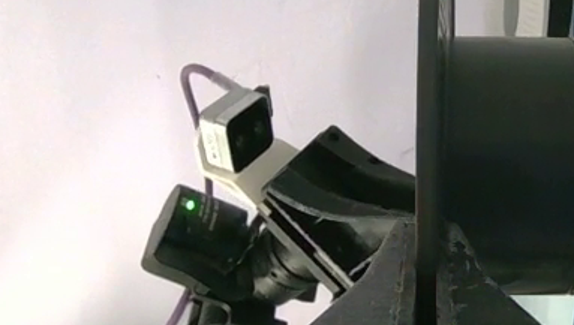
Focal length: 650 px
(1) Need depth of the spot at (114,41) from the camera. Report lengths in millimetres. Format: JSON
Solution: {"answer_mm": 898}
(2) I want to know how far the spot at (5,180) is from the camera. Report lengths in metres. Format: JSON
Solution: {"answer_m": 0.988}
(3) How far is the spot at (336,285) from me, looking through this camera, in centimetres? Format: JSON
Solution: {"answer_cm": 42.4}
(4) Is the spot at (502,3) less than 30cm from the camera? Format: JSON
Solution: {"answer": false}
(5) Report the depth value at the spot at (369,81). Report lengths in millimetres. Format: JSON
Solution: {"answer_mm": 872}
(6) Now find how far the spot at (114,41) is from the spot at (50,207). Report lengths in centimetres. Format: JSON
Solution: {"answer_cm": 26.2}
